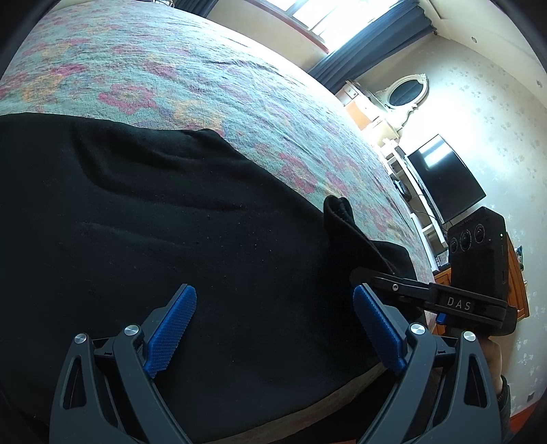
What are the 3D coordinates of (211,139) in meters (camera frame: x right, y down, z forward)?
(-0.059, -0.085, 0.183)

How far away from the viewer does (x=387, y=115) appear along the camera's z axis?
217.3 centimetres

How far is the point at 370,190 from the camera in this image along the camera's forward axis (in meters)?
0.53

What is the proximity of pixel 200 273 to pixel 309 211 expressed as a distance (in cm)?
14.8

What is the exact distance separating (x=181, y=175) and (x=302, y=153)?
0.855 ft

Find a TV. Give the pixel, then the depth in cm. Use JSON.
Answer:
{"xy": [447, 180], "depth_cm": 142.8}

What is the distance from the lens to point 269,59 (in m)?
0.76

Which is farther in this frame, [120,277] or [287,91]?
[287,91]

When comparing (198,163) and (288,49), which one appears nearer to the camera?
(198,163)

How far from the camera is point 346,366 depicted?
15.8 cm

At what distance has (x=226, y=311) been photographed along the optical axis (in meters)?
0.13

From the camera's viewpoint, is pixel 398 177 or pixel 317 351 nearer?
pixel 317 351

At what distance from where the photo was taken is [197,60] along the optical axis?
334 millimetres

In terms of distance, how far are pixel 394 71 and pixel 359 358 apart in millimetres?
3802

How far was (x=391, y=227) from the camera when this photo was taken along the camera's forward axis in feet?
1.62

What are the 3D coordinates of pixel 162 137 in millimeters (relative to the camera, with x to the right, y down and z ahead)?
(-96, -78, 151)

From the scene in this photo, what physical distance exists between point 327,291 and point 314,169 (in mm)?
227

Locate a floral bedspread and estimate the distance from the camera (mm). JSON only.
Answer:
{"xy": [171, 78], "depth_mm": 242}

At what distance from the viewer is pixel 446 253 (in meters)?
1.34
